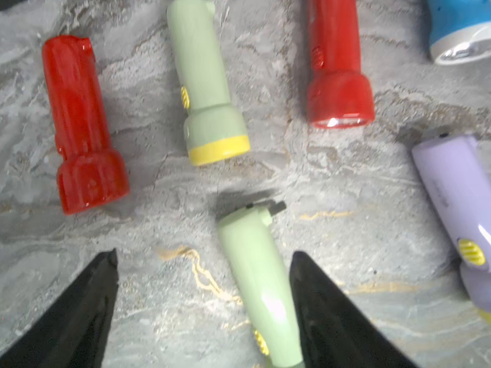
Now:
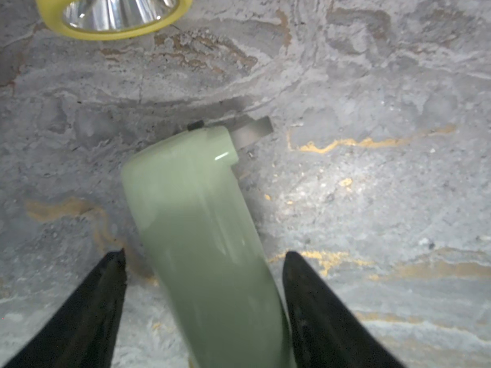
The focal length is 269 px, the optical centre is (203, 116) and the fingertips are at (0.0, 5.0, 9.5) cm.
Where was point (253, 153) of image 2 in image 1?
[276, 219]
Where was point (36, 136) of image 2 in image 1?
[164, 211]
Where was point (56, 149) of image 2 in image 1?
[174, 219]
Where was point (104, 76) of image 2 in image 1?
[199, 179]
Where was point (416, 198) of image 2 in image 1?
[362, 244]
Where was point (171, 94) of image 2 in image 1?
[232, 188]
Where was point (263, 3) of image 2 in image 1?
[276, 144]
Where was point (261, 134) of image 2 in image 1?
[280, 209]
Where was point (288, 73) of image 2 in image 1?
[290, 177]
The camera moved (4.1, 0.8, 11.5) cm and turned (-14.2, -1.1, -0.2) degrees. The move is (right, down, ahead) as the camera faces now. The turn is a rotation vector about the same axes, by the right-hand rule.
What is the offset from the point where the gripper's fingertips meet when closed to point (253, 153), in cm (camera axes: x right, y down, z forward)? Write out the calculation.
In image 1: (276, 219)
Lens distortion: small
Corrected for the turn = (276, 219) rotated by (14.2, 1.1, 0.2) degrees = (277, 148)
Shift in x = 277 - 253 = 24 px
Pixels from centre = 277 - 203 = 74 px
Depth = (focal length × move right - pixels from centre × move ahead) / shift = (269 × 4.1 - 74 × 11.5) / 24 = (1102.9 - 851) / 24 = 251.9 / 24 = 10.5 cm
Right of the camera = (x - centre x) × depth / focal length = (253 - 203) × 10.5 / 269 = 2.0 cm
Down from the camera = (y - centre y) × depth / focal length = (153 - 116) × 10.5 / 269 = 1.4 cm
From the fingertips = (right, down, depth) - fingertips = (2.0, 1.4, 10.5) - (0.0, 5.0, 9.5) = (2.0, -3.6, 1.0) cm
Would closing now pinch that exact spot? no
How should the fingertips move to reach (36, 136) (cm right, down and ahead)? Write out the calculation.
In image 1: (164, 211)
Lens distortion: small
Corrected for the turn = (164, 211) rotated by (14.2, 1.1, 0.2) degrees = (171, 140)
Shift in x = 171 - 36 = 135 px
Pixels from centre = 171 - 203 = -32 px
Depth = (focal length × move right - pixels from centre × move ahead) / shift = (269 × 4.1 - (-32) × 11.5) / 135 = (1102.9 - (-368)) / 135 = 1470.9 / 135 = 10.9 cm
Right of the camera = (x - centre x) × depth / focal length = (36 - 203) × 10.9 / 269 = -6.8 cm
Down from the camera = (y - centre y) × depth / focal length = (136 - 116) × 10.9 / 269 = 0.8 cm
From the fingertips = (right, down, depth) - fingertips = (-6.8, 0.8, 10.9) - (0.0, 5.0, 9.5) = (-6.8, -4.2, 1.4) cm
Would closing now pinch that exact spot? no
